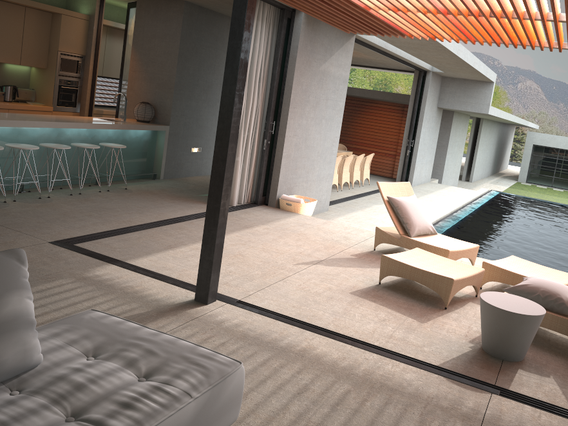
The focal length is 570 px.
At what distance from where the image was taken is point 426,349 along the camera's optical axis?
4.25 meters

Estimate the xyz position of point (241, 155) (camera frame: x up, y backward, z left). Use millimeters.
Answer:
(821, -8108, 611)

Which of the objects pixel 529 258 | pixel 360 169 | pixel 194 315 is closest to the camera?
pixel 194 315

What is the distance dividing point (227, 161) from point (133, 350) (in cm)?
187

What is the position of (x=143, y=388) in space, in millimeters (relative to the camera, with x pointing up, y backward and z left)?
(-708, -2391, 566)

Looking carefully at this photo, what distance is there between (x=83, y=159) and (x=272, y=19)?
11.1 feet

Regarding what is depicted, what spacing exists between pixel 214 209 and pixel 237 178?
12.7 feet

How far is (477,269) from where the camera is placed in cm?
560

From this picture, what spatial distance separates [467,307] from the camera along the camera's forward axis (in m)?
5.34

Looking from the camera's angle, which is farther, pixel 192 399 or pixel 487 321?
pixel 487 321

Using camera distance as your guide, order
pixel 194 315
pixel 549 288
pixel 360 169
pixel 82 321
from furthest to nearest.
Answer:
pixel 360 169 > pixel 549 288 > pixel 194 315 > pixel 82 321

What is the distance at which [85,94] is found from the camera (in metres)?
10.2

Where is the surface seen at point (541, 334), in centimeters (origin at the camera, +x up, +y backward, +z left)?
(-103, -489, -219)

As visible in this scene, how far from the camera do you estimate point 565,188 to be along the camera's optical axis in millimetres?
29701

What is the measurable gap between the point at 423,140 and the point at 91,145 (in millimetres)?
10678

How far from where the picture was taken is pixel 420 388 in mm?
3604

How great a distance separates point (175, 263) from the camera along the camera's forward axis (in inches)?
211

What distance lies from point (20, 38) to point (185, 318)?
710cm

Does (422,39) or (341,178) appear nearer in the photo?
(422,39)

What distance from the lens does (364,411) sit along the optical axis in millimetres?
3247

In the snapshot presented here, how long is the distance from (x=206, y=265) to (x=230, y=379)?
1841mm

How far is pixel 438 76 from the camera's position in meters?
16.1

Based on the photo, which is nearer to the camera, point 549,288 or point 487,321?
point 487,321
